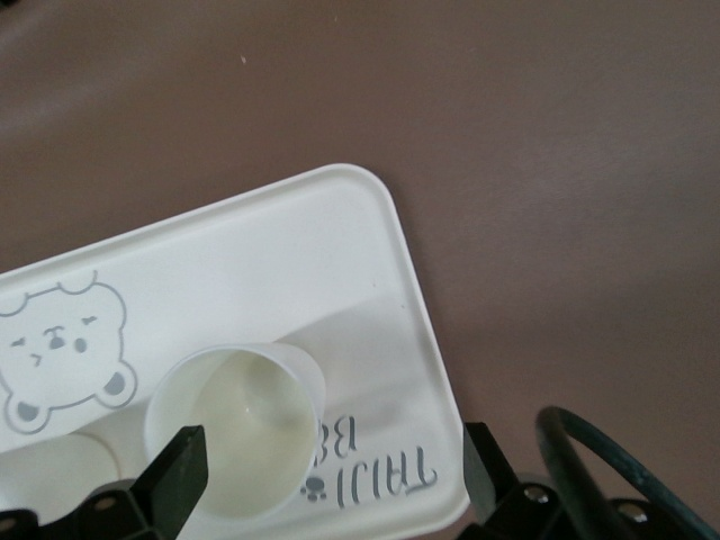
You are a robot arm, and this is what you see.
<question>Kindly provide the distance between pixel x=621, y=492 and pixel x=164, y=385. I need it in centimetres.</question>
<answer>Approximately 26.1 cm</answer>
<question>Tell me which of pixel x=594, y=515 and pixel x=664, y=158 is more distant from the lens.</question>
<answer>Pixel x=664, y=158</answer>
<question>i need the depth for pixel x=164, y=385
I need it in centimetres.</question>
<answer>Approximately 21.3 cm</answer>
